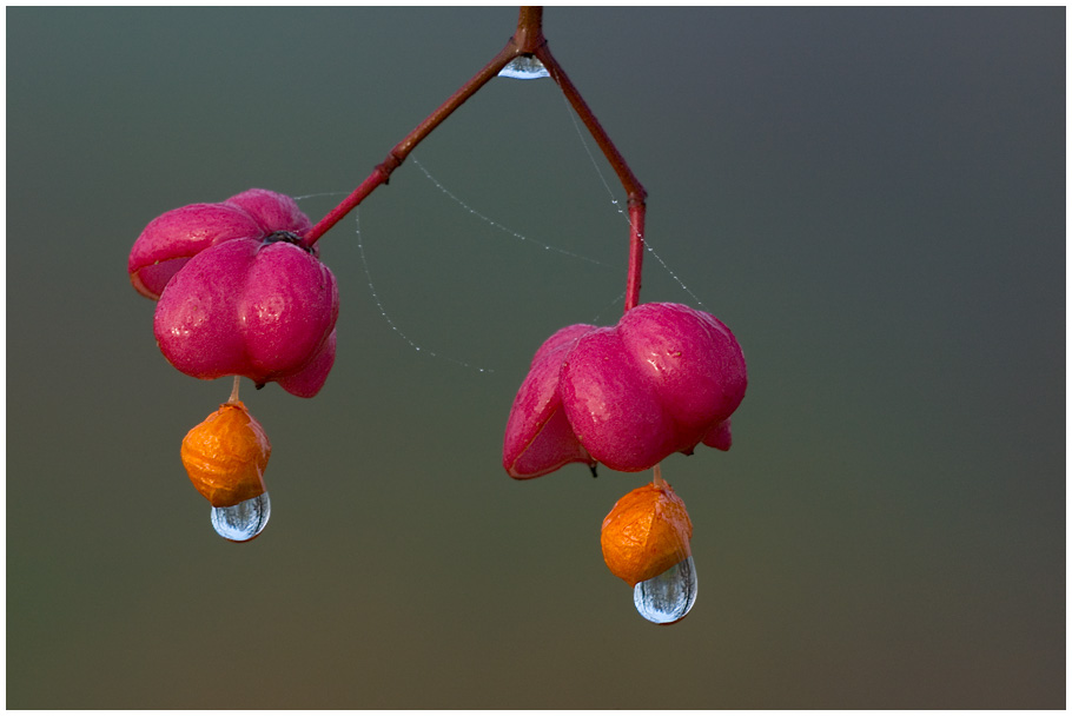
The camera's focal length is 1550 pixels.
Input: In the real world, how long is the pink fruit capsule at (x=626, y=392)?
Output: 13 millimeters
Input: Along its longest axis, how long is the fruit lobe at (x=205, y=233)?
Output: 10 millimeters
